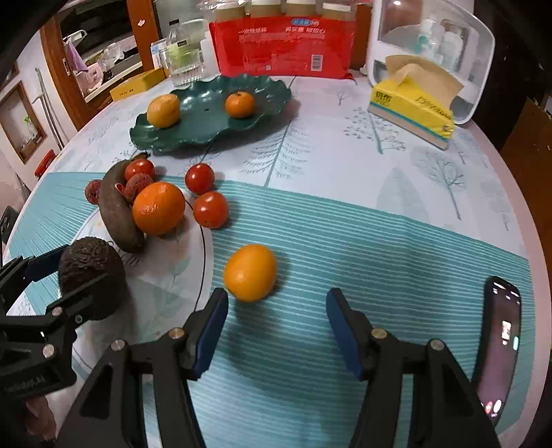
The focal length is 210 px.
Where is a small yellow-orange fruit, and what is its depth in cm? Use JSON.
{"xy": [249, 272], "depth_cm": 11.7}
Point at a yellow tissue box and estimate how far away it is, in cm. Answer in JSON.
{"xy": [410, 103], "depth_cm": 20.5}
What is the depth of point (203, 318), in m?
0.087
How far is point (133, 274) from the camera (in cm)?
14.5
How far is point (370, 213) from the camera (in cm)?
16.7
